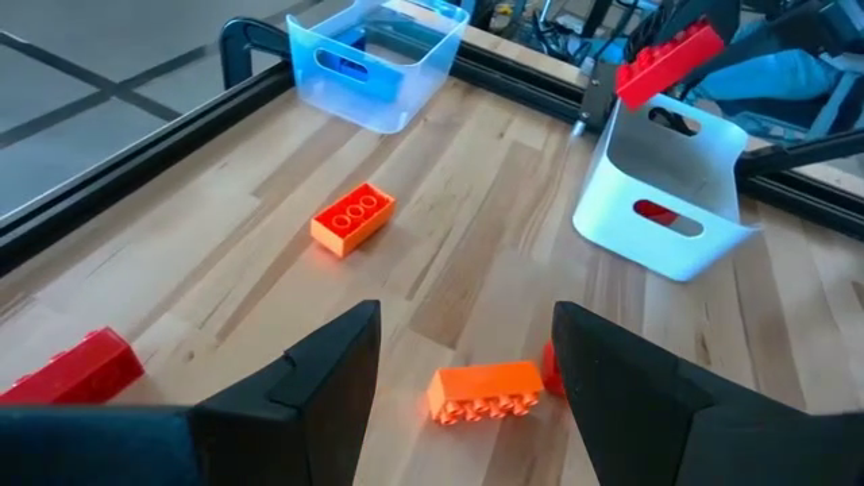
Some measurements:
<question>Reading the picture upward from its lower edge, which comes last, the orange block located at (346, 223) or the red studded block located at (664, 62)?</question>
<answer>The red studded block.</answer>
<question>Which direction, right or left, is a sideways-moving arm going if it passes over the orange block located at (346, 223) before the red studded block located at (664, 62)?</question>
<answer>Right.</answer>
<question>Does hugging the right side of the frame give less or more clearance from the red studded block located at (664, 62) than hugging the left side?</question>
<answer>Less.</answer>
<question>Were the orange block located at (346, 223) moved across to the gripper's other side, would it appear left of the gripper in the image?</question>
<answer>No.</answer>
